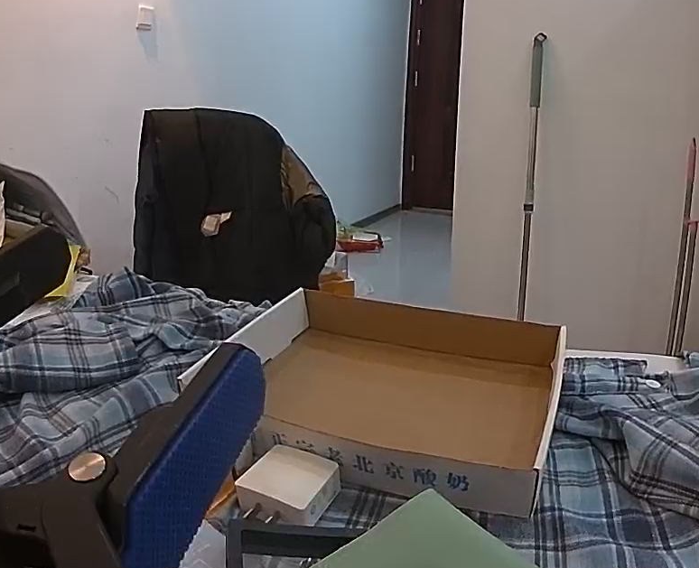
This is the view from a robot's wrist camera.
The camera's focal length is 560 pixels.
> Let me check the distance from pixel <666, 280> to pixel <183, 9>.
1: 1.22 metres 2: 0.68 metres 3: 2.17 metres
3
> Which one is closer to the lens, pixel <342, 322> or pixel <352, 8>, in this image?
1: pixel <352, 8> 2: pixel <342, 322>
2
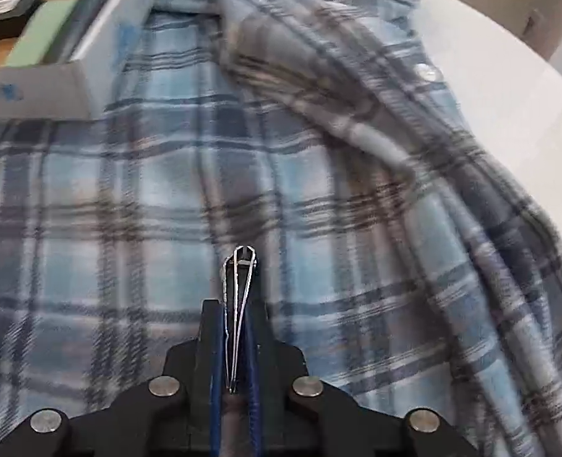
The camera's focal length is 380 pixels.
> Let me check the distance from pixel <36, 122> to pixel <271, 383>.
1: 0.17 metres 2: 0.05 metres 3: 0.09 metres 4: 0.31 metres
1
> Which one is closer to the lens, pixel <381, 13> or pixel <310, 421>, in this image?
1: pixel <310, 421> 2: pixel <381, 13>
1
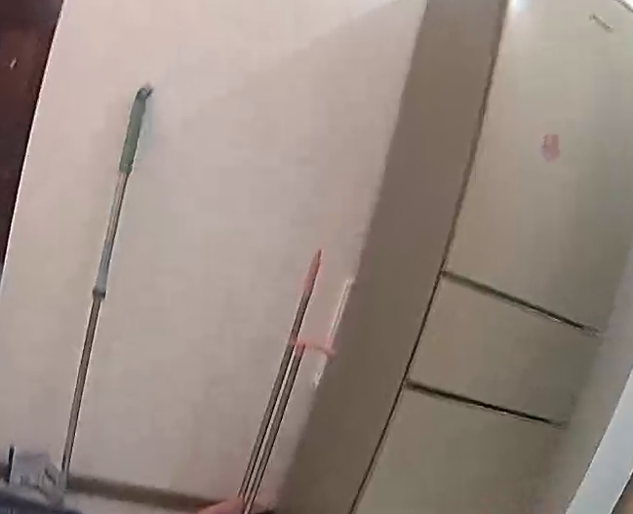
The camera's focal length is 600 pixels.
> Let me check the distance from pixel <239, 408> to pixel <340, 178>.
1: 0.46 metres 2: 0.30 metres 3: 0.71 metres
3
